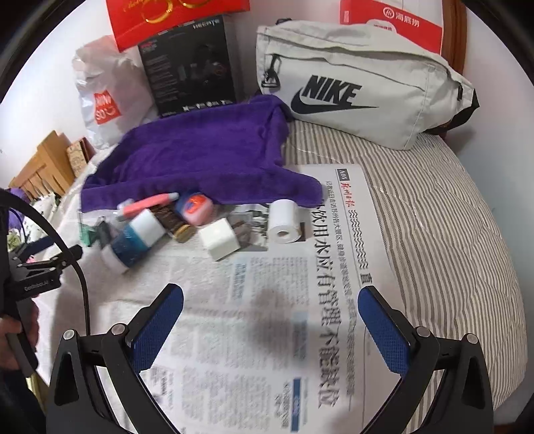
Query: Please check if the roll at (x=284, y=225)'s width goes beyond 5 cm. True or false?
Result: false
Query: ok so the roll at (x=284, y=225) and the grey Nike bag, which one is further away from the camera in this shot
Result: the grey Nike bag
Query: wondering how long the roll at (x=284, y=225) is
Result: approx. 4.0 cm
